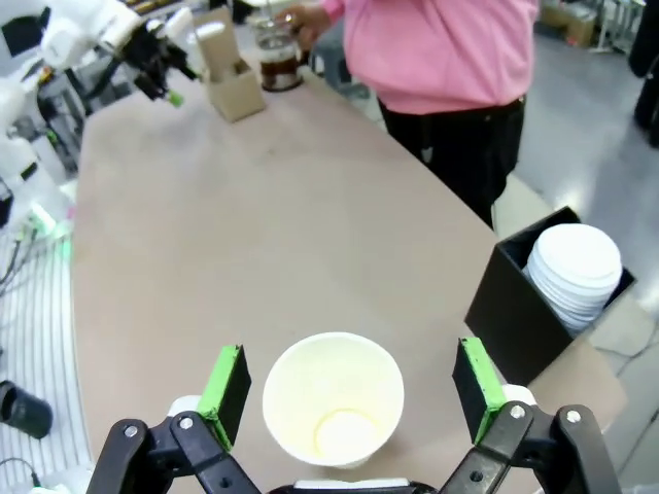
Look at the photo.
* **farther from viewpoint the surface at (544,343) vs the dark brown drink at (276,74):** dark brown drink at (276,74)
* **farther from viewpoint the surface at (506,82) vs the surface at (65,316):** surface at (65,316)
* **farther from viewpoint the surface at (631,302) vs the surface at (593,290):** surface at (631,302)
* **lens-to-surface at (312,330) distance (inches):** 16.9
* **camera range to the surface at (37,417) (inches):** 18.4
